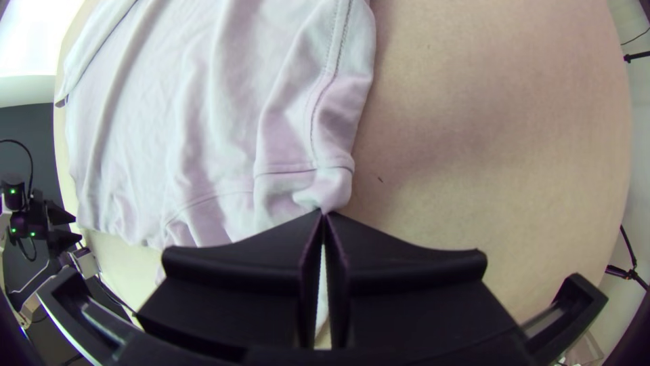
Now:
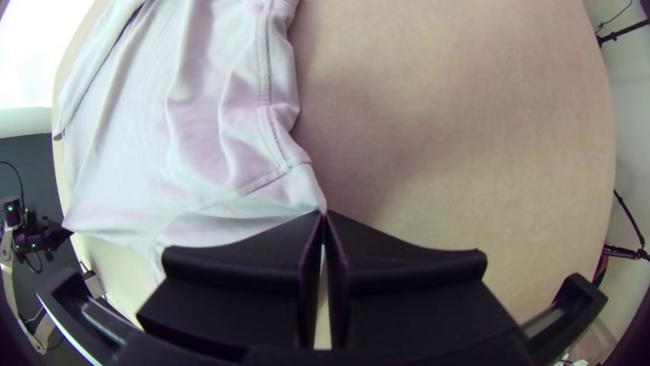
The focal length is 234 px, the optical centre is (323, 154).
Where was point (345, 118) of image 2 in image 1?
[428, 97]
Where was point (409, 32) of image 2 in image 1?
[488, 24]
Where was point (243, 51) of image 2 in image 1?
[320, 8]
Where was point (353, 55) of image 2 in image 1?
[438, 35]
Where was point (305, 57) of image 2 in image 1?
[388, 28]
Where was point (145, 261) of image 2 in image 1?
[152, 243]
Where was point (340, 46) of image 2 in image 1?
[425, 23]
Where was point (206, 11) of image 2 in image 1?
out of view
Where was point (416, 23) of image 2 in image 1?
[494, 17]
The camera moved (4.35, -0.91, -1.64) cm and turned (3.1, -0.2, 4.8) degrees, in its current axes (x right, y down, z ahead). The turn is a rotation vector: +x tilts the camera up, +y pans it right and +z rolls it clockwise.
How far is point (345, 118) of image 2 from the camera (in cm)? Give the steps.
In image 1: (428, 97)
Lens distortion: too large to triangulate
Depth by eye ≈ 13.5 cm
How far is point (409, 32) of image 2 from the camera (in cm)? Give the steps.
In image 1: (488, 24)
Lens distortion: too large to triangulate
Depth by eye ≈ 12.1 cm
